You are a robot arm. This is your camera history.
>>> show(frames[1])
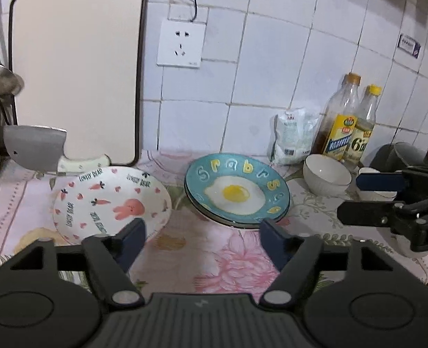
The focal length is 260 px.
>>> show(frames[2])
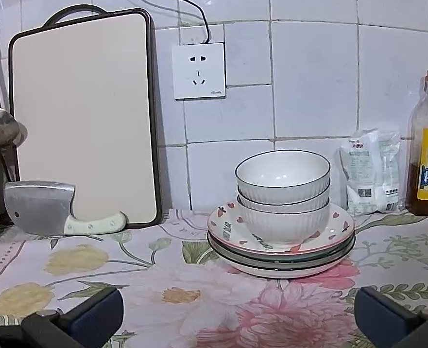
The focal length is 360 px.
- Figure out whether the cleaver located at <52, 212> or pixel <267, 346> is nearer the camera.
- Pixel <267, 346>
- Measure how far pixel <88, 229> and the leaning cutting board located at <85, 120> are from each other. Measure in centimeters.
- 18 centimeters
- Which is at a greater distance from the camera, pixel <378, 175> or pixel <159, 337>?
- Pixel <378, 175>
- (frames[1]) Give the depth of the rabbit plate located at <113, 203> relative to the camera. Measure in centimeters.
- 42 centimeters
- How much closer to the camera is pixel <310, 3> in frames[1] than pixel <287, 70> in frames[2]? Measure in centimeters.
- 15 centimeters
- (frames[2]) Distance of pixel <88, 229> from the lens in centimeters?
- 57 centimeters
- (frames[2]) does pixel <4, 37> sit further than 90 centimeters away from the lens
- No
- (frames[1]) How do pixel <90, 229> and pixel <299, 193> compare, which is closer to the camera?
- Pixel <90, 229>
